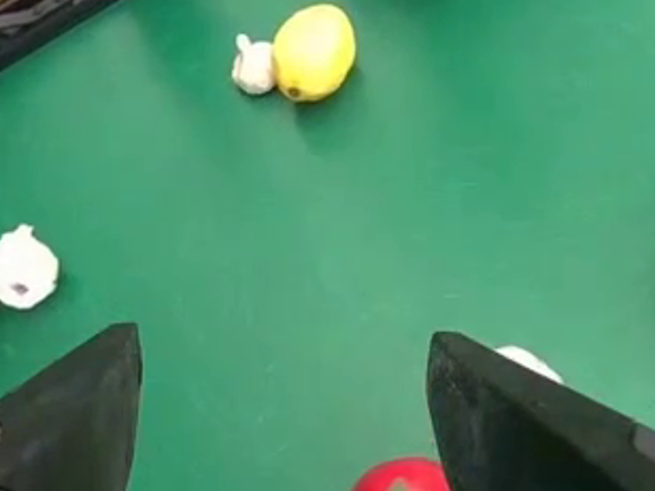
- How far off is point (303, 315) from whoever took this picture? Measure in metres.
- 0.369 metres
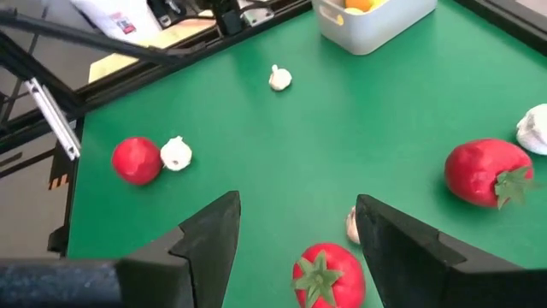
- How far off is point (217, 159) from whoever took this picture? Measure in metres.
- 0.418 metres
